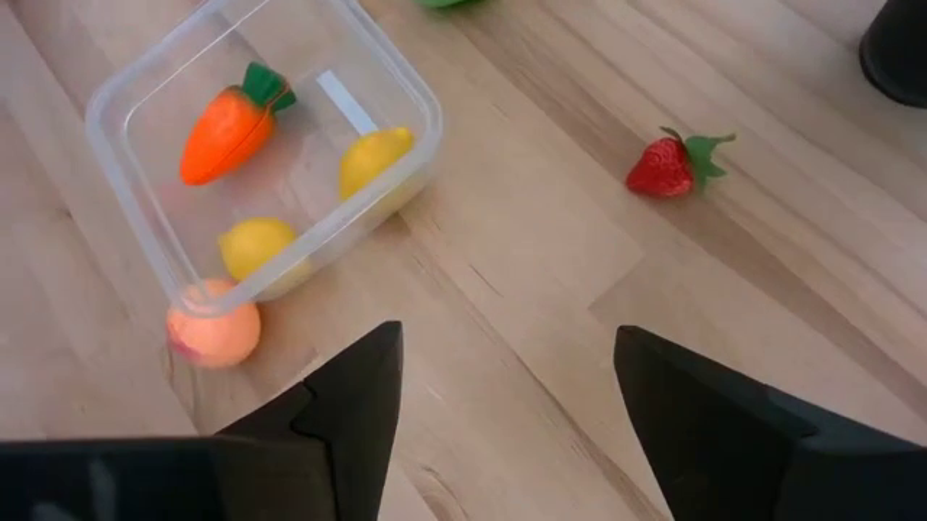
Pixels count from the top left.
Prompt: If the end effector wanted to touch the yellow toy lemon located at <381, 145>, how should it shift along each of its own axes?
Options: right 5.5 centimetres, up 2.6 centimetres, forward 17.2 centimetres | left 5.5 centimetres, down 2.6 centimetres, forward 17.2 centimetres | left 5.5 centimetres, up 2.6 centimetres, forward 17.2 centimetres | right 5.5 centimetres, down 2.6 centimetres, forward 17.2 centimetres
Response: left 5.5 centimetres, up 2.6 centimetres, forward 17.2 centimetres

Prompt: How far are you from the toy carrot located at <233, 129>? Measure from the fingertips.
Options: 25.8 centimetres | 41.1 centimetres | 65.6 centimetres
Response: 25.8 centimetres

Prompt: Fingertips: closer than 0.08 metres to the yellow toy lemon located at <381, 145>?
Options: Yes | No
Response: No

